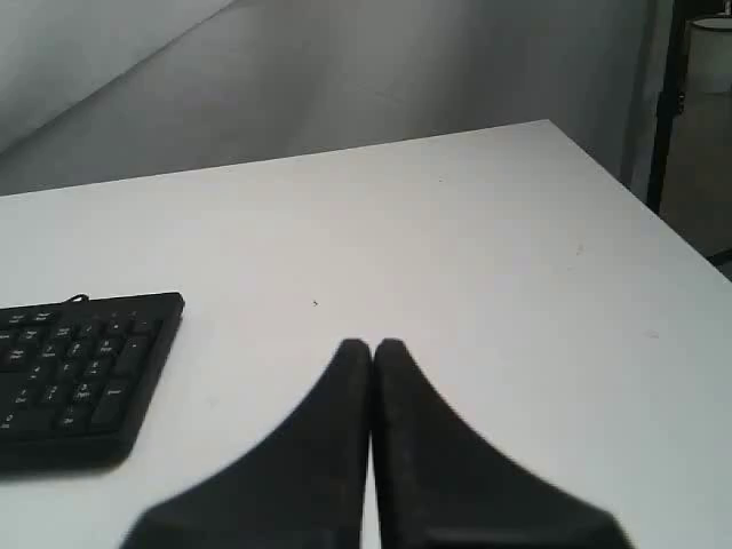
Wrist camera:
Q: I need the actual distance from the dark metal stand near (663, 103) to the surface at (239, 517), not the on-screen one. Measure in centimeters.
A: 85.5 centimeters
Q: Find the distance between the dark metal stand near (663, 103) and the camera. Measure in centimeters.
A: 76.6 centimeters
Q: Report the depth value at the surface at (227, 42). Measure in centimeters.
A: 73.2 centimeters
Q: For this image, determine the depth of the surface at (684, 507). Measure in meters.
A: 0.249 meters
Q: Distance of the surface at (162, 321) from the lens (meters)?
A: 0.369 meters
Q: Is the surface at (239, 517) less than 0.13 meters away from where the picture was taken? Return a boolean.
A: true
